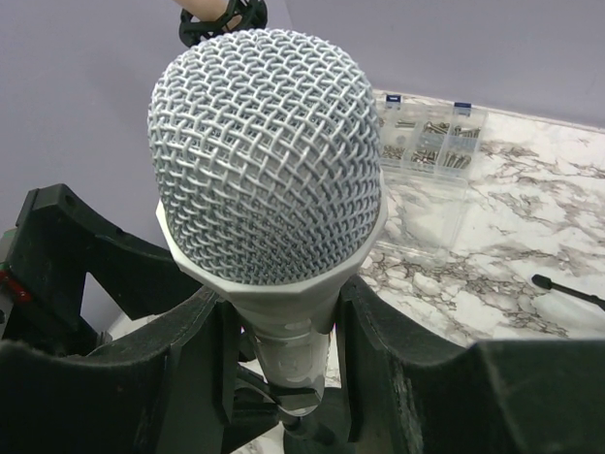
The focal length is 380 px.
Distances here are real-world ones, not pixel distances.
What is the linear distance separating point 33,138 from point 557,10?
0.677 metres

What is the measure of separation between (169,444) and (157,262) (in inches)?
6.60

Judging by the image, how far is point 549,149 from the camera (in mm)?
562

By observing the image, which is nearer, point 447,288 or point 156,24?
point 447,288

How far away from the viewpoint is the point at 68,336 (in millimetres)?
192

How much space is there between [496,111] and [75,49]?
63.1 cm

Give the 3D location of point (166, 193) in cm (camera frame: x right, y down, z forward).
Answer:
(-2.4, -0.6, 6.6)

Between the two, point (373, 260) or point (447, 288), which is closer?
point (447, 288)

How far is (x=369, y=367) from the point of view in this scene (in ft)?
0.225

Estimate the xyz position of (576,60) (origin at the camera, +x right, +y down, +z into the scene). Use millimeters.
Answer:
(375, -228, 513)

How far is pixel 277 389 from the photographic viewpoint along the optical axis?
0.548ft

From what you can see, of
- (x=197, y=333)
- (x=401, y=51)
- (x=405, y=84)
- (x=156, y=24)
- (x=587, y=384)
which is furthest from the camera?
(x=405, y=84)

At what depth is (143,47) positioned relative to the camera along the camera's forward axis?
53.0 cm

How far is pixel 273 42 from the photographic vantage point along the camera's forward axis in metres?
0.063

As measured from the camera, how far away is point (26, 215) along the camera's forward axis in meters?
0.180

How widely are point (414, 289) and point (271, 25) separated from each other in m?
0.549

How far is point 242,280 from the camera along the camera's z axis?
2.80 inches

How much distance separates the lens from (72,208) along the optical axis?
19.6cm

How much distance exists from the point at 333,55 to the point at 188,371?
0.206 feet

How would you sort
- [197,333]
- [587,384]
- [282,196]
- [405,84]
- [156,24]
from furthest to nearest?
[405,84]
[156,24]
[197,333]
[282,196]
[587,384]

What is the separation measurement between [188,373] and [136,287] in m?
0.176

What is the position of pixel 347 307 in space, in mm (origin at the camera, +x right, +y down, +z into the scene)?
(12, 22, 103)
